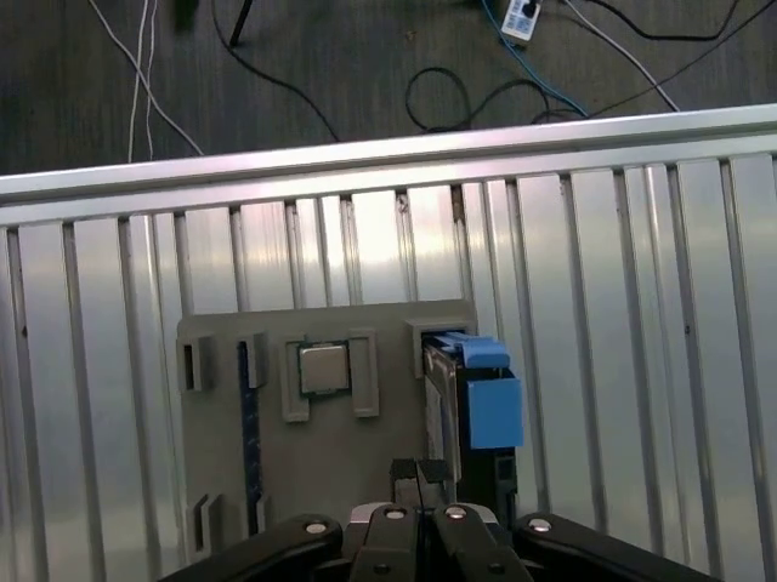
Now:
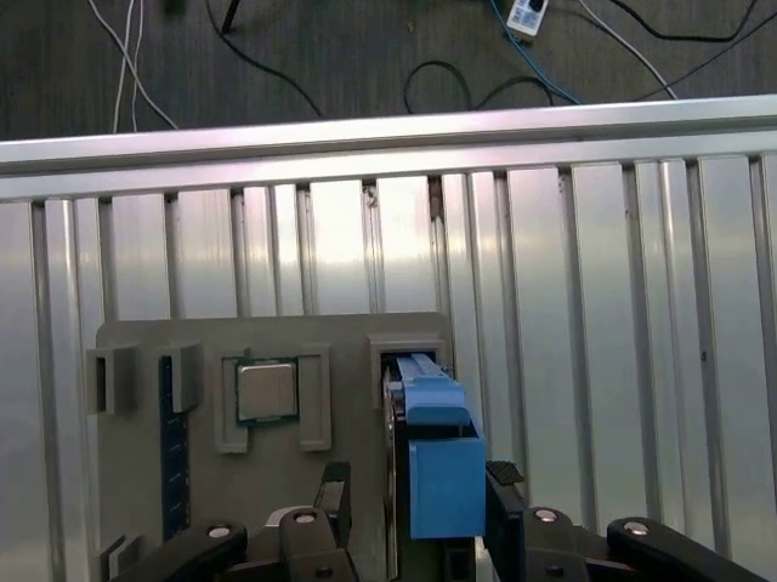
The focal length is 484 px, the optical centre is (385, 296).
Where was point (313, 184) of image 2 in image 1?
[354, 195]
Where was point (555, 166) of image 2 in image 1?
[556, 173]
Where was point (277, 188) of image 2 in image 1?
[324, 199]
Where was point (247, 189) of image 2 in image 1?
[298, 201]
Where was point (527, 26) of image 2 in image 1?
[521, 31]
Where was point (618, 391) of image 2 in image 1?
[616, 360]
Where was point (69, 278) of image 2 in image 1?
[152, 280]
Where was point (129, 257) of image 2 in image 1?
[201, 261]
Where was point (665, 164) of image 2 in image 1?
[649, 168]
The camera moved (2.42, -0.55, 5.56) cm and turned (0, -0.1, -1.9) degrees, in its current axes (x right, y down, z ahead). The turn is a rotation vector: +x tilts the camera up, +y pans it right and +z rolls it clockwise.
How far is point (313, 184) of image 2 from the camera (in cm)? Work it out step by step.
Same point in image 1: (354, 195)
Lens distortion: small
With the camera's turn undone = (354, 195) rotated by (0, 0.1, 1.9) degrees = (358, 194)
Parallax in x = 358 − 313 = 45 px
Pixels from centre = 358 − 385 = -27 px
Depth = (focal length × move right − pixels from centre × move ahead) / parallax = (484 × 2.42 − (-27) × 5.56) / 45 = (1171.28 − (-150.12)) / 45 = 1321.4 / 45 = 29.4 cm
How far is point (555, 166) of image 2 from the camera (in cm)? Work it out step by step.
Same point in image 1: (556, 173)
Lens distortion: small
With the camera's turn undone = (556, 173) rotated by (0, 0.1, 1.9) degrees = (561, 179)
Parallax in y = 179 − 166 = 13 px
Pixels from centre = 179 − 296 = -117 px
Depth = (focal length × move down − pixels from centre × move ahead) / parallax = (484 × (-0.55) − (-117) × 5.56) / 13 = (-266.2 − (-650.52)) / 13 = 384.32 / 13 = 29.6 cm
